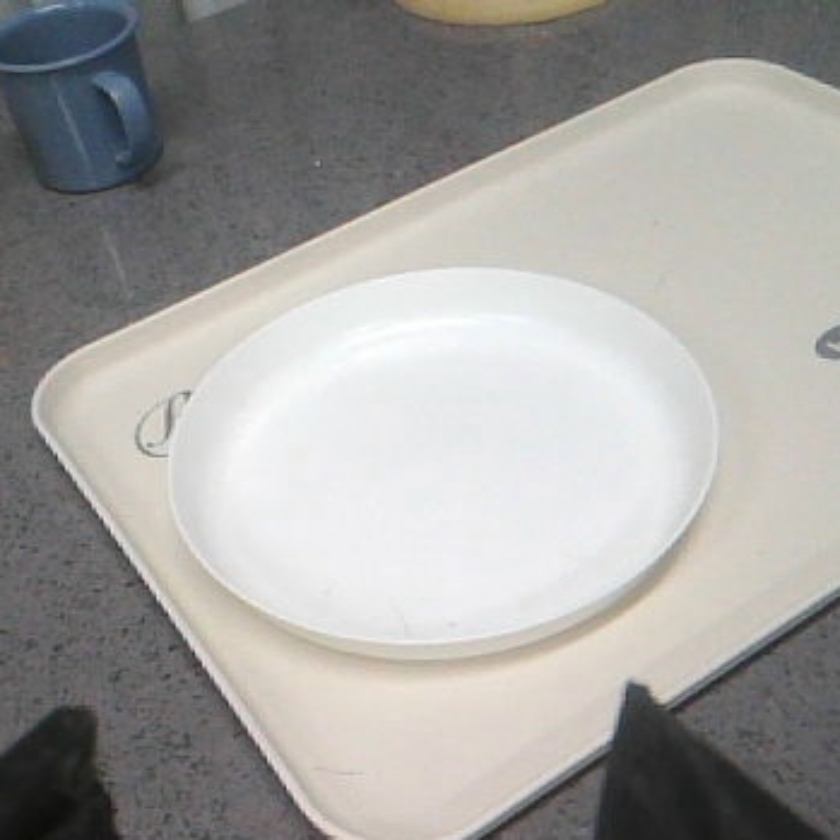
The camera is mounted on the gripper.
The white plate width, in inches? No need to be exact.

roughly 7 inches

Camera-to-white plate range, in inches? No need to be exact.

roughly 16 inches

